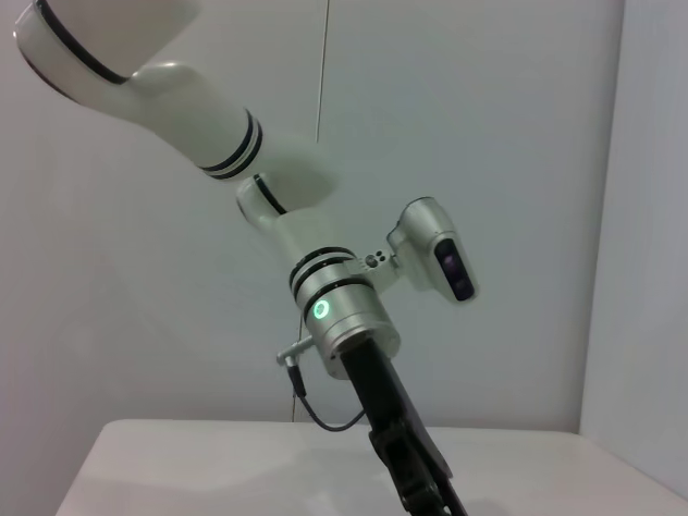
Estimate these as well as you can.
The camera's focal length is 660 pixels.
the spot at (310, 57) depth (from camera): 75 centimeters
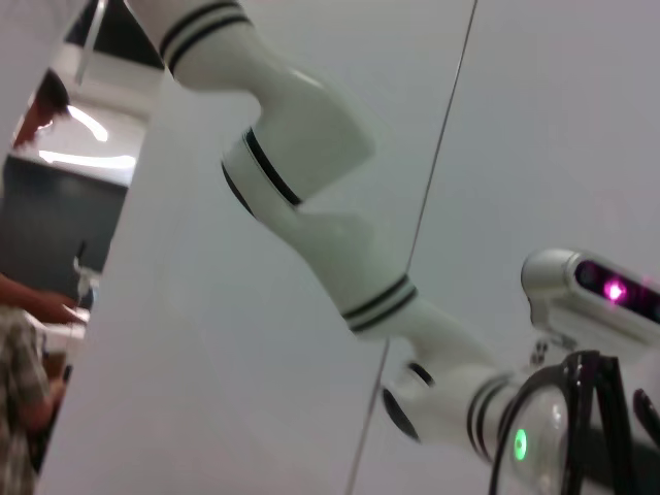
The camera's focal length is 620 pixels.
the spot at (95, 163) depth (from camera): 236 centimeters
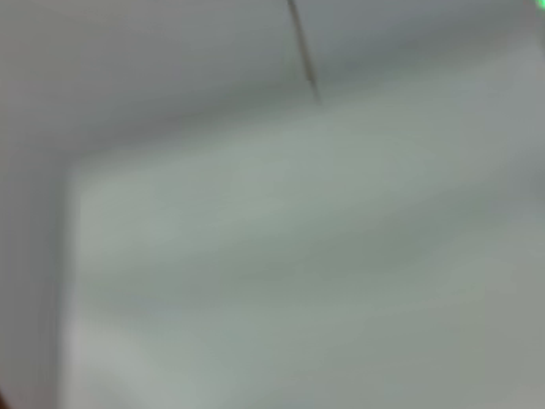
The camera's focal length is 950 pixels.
the spot at (124, 92) depth (from camera): 75 centimeters
